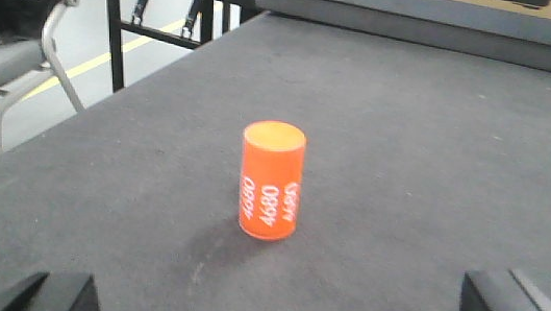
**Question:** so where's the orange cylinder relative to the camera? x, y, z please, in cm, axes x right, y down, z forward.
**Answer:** -0.1, -0.8, 34.5

